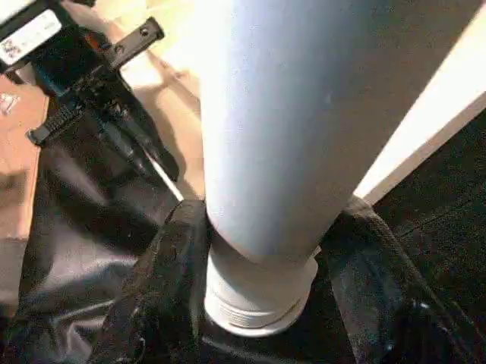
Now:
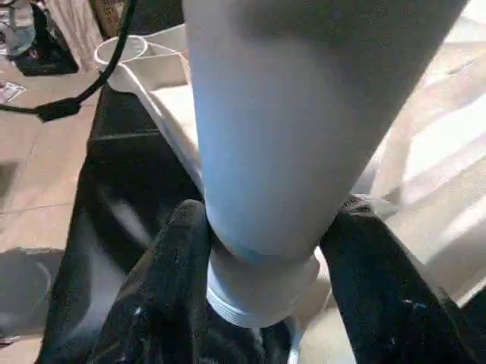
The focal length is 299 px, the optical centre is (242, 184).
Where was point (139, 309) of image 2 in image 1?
on the gripper
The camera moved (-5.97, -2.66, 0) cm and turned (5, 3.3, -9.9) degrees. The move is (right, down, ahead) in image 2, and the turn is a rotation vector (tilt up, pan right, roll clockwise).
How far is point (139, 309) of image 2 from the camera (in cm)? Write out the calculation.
In image 1: it moves with the camera, so can't triangulate
Depth by eye ≈ 5.2 cm
